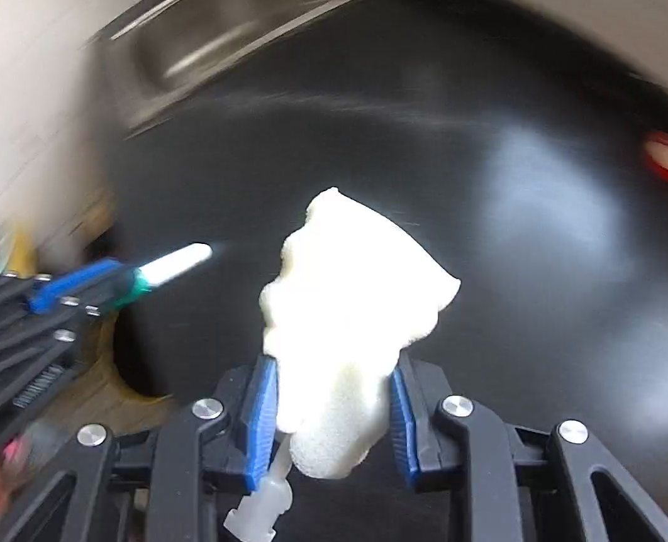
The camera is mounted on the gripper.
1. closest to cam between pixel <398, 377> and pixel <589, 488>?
pixel <589, 488>
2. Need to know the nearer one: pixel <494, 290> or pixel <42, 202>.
pixel <494, 290>
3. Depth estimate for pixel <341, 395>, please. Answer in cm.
10.6
